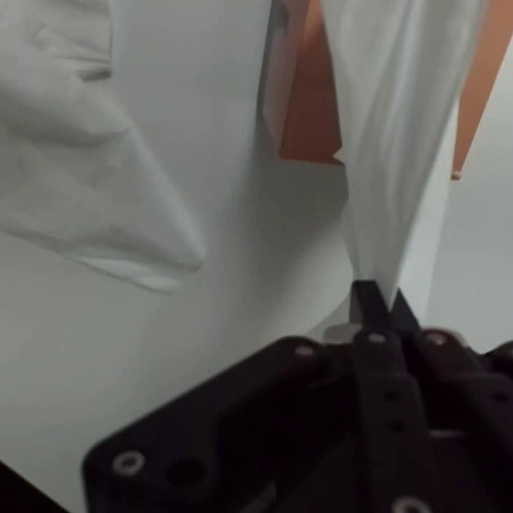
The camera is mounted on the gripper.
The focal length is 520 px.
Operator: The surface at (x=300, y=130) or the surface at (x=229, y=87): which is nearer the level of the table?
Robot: the surface at (x=229, y=87)
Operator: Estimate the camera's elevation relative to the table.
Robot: 40.4 cm
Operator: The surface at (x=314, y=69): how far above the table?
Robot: 12.4 cm
